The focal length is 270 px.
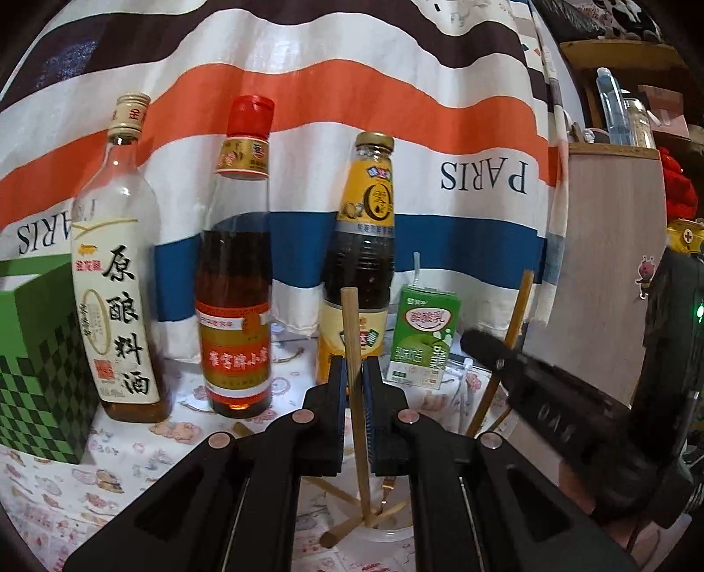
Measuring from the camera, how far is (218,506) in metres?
0.045

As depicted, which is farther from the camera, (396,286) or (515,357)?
(396,286)

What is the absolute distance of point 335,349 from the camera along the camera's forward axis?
0.728ft

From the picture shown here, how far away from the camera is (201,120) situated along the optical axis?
149mm

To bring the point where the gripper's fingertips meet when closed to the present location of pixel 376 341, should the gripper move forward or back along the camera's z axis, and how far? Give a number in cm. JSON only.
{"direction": "forward", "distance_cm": 9.5}

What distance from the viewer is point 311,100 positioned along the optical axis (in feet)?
0.599

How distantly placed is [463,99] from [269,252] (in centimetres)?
28.4

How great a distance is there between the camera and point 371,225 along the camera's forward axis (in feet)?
0.656

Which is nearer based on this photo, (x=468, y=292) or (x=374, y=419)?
(x=374, y=419)

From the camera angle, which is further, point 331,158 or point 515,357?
point 331,158

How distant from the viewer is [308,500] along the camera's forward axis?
0.223 meters

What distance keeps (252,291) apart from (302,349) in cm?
13.9

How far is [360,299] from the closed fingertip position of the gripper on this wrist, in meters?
0.086

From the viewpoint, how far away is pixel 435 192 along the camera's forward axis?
0.927 feet

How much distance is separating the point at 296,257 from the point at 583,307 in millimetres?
353

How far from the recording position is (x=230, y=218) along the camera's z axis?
0.555 ft

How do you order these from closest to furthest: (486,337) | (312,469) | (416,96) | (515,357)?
1. (312,469)
2. (515,357)
3. (486,337)
4. (416,96)

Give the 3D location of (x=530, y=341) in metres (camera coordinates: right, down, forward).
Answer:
(0.266, 0.070, 0.330)

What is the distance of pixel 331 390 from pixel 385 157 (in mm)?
183

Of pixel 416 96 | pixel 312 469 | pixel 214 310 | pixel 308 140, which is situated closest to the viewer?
pixel 312 469

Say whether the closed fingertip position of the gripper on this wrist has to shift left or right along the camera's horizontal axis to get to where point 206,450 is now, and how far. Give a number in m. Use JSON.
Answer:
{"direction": "left", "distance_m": 0.041}

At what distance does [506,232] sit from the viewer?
0.735ft

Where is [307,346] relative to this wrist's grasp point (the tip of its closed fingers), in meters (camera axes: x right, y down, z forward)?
(-0.050, 0.026, 0.177)

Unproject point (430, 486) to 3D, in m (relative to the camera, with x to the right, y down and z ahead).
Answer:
(0.019, 0.047, 0.051)

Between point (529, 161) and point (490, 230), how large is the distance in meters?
0.088

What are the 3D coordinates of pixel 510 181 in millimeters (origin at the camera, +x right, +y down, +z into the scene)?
(154, -108, 210)

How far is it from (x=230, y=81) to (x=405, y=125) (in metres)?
0.169
